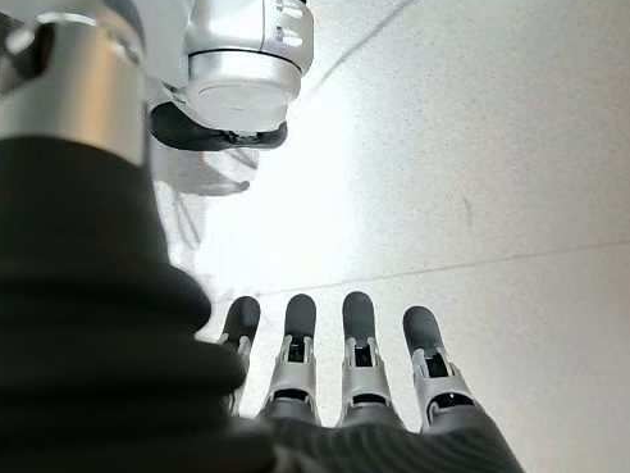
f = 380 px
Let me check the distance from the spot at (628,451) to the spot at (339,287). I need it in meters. 0.519 m
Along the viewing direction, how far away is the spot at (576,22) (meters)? 0.499 m
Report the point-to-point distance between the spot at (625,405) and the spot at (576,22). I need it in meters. 0.545 m
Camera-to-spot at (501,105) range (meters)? 0.510 m
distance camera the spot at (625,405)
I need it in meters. 0.560 m
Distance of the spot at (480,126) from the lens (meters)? 0.512 m
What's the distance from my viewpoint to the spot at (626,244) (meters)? 0.533 m
